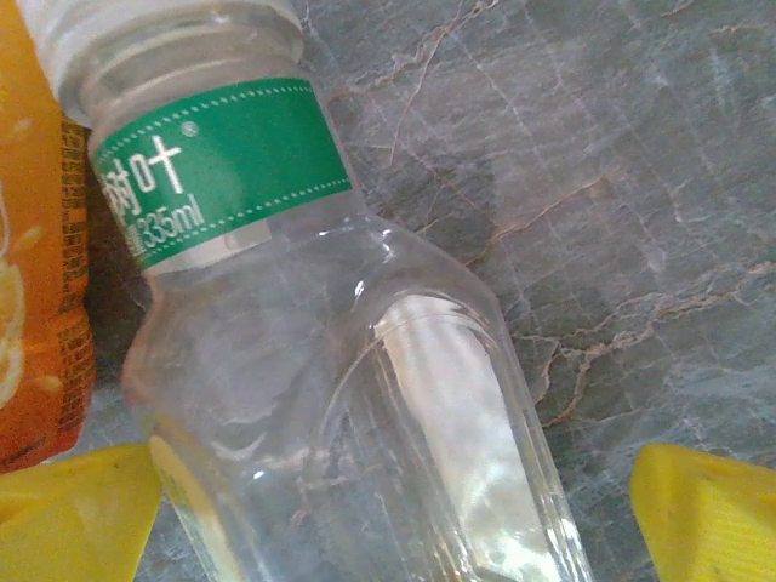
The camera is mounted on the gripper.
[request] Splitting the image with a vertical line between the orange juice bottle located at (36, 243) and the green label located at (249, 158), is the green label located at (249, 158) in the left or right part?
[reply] Right
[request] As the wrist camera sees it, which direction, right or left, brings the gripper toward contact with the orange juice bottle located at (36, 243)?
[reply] Left
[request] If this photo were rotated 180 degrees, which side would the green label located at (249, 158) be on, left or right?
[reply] Right
